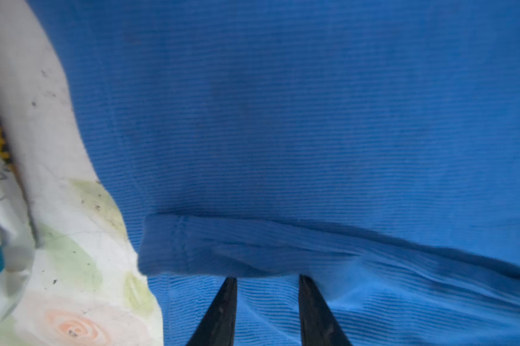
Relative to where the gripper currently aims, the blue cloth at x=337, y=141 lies 1.0 inches to the right and 2.5 inches up.
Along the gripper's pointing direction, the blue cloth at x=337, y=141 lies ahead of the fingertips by 0.3 inches.
